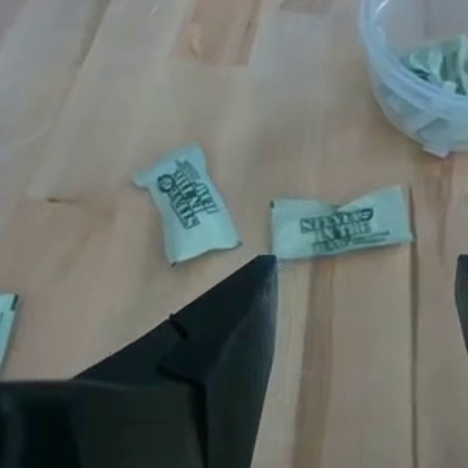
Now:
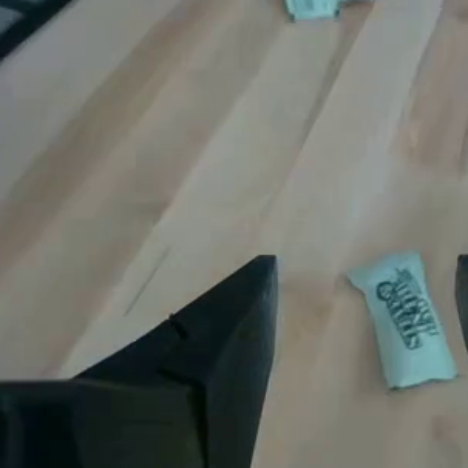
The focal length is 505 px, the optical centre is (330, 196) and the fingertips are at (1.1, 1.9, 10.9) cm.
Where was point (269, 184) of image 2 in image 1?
[49, 109]
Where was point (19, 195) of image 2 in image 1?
out of view
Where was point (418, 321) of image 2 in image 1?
[195, 203]
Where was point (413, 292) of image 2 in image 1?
[190, 179]
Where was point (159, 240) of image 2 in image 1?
out of view
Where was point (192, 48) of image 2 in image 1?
out of view
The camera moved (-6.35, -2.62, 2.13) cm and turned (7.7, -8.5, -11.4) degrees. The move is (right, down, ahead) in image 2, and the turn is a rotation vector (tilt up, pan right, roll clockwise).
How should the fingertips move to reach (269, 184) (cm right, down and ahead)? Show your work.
In image 1: (49, 109)
Lens distortion: small
Corrected for the turn = (49, 109) rotated by (-7.7, 8.5, 11.4) degrees = (158, 139)
Disparity in x = 158 - 269 = -111 px
Pixels from centre = 158 - 330 = -172 px
Depth = (focal length × move right - pixels from centre × move ahead) / disparity = (505 × (-6.35) - (-172) × 2.13) / (-111) = (-3206.75 - (-366.36)) / (-111) = -2840.39 / (-111) = 25.6 cm
Right of the camera = (x - centre x) × depth / focal length = (269 - 330) × 25.6 / 505 = -3.1 cm
Down from the camera = (y - centre y) × depth / focal length = (184 - 196) × 25.6 / 505 = -0.6 cm
From the fingertips = (right, down, depth) - fingertips = (-3.1, -0.6, 25.6) - (1.1, 1.9, 10.9) = (-4.2, -2.5, 14.7) cm
Would closing now pinch that exact spot? no
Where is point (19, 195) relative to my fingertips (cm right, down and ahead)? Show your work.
In image 1: out of view, so can't triangulate
Depth by eye ≈ 23.5 cm
Right of the camera ≈ -14.7 cm
Down from the camera ≈ -0.1 cm
From the fingertips = (right, down, depth) - fingertips = (-14.7, -0.1, 23.5) - (1.1, 1.9, 10.9) = (-15.8, -2.0, 12.6) cm
Would closing now pinch that exact spot? no
